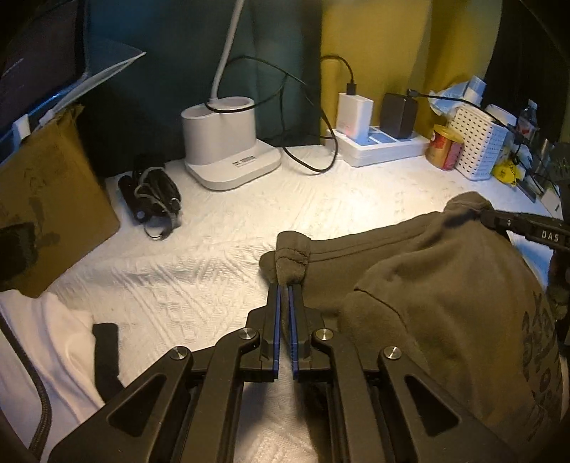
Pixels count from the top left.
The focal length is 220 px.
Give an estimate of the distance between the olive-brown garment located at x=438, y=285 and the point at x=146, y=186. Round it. 0.26 m
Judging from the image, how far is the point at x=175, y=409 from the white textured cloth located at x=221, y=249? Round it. 0.12 m
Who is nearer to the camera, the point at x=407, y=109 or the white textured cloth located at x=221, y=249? the white textured cloth located at x=221, y=249
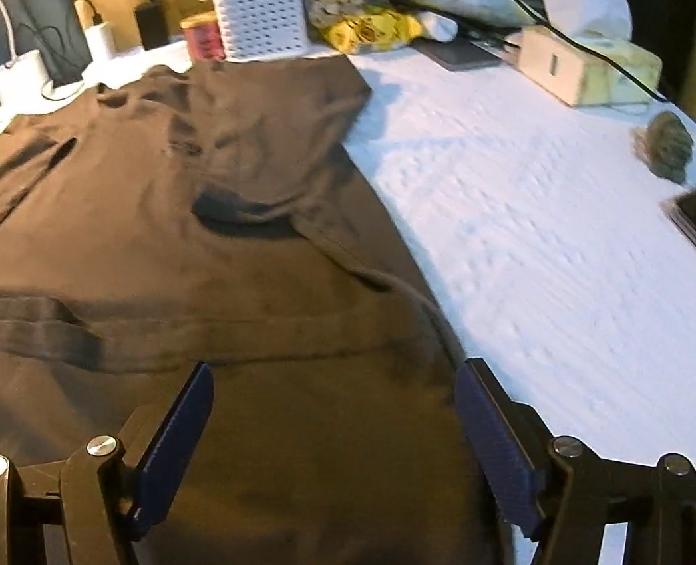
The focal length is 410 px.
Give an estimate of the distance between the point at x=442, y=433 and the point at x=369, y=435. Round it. 0.03 m
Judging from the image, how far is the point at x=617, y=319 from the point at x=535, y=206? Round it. 0.08 m
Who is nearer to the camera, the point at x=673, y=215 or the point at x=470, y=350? the point at x=470, y=350
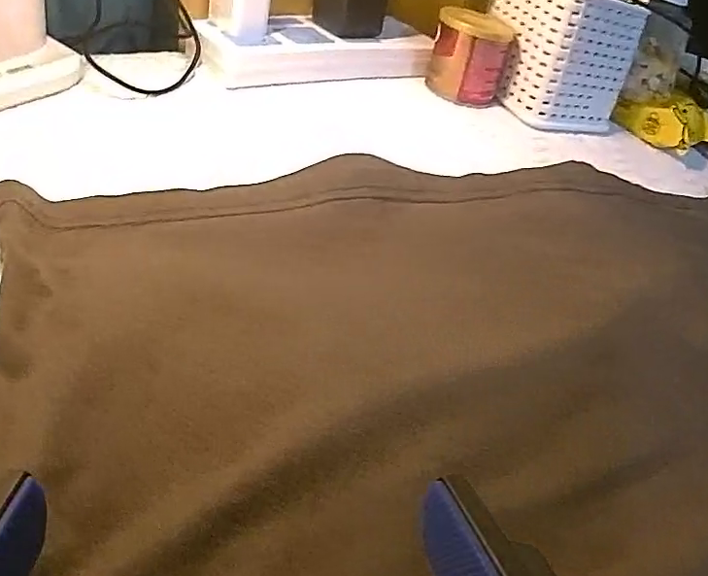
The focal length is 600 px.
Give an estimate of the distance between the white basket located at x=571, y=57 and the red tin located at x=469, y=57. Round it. 0.08 m
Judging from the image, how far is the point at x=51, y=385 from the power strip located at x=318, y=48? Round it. 0.30 m
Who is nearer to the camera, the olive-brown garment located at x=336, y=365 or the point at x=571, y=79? the olive-brown garment located at x=336, y=365
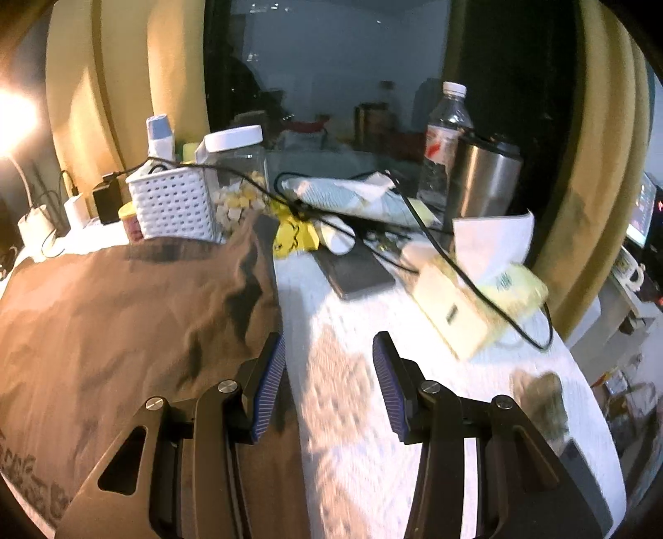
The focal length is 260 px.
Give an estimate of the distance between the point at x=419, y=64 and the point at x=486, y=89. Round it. 0.20 m
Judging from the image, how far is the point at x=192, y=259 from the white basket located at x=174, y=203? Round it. 0.07 m
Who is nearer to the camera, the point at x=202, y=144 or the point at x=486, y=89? the point at x=202, y=144
